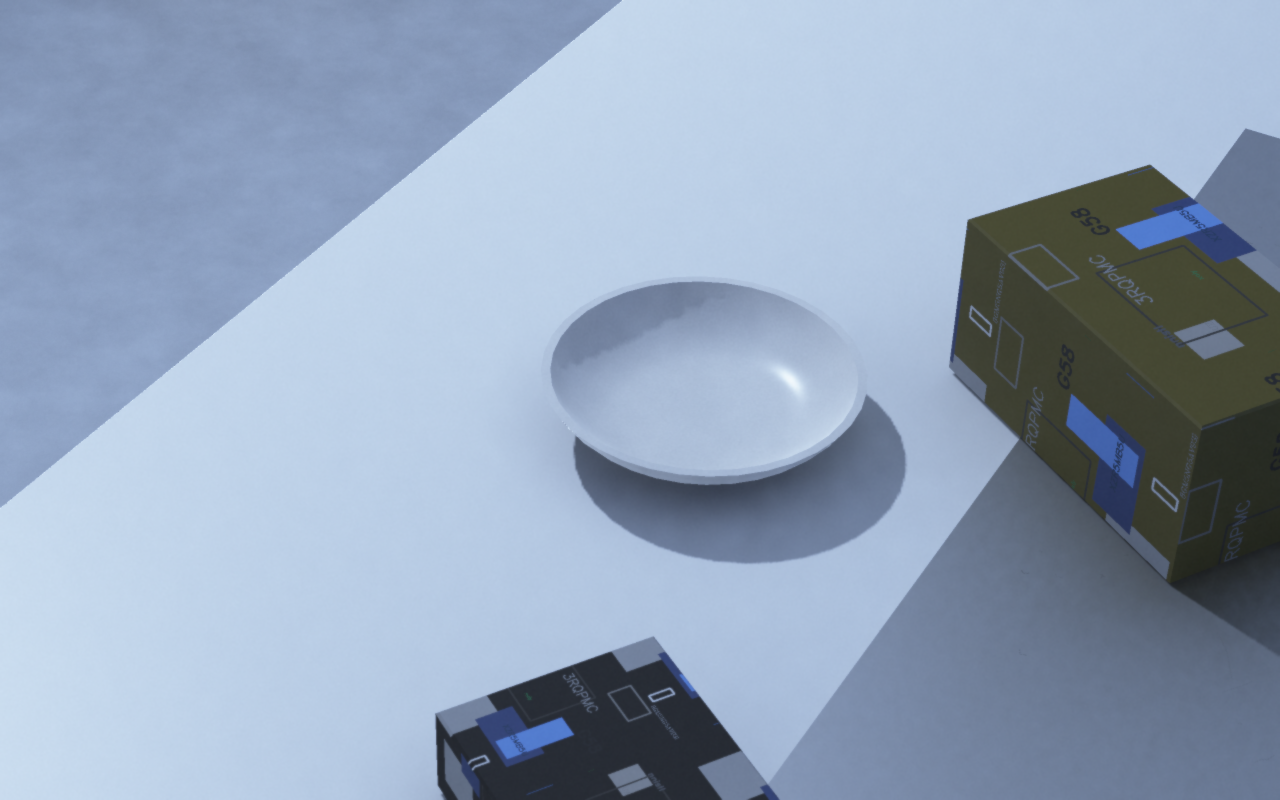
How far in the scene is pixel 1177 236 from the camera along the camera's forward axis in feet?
2.70

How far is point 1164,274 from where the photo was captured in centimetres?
80.6

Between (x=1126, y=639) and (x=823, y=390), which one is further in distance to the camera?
(x=823, y=390)

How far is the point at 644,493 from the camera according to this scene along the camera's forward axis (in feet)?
2.67

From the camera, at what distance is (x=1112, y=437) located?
0.79m

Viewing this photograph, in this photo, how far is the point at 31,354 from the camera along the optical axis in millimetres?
2021

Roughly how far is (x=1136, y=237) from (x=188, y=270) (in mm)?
1397

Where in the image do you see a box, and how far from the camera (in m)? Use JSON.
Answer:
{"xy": [1133, 361], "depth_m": 0.770}

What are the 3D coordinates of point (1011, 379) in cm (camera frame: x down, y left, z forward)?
(-0.7, -12.0, 83.2)

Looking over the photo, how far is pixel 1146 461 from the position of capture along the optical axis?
2.547 ft

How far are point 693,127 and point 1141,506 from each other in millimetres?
274

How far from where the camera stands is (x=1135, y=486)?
78.5cm

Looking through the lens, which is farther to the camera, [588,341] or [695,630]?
[588,341]

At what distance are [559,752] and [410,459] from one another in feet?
0.55

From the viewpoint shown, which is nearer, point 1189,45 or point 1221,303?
point 1221,303

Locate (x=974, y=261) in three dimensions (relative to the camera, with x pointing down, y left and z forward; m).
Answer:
(-0.045, -0.108, 0.832)

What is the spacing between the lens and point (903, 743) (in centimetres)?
72.9
